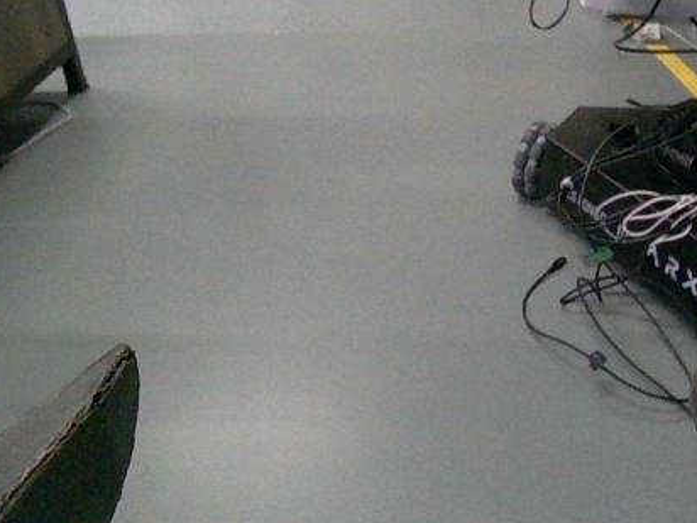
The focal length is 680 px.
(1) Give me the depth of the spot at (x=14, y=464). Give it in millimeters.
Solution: 74
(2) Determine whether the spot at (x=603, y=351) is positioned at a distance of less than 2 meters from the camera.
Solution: yep
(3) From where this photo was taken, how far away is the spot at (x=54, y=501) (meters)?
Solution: 0.078
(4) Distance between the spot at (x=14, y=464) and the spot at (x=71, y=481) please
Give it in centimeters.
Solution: 0.9
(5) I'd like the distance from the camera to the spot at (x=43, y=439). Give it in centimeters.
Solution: 7.8
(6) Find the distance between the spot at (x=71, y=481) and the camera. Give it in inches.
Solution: 3.2
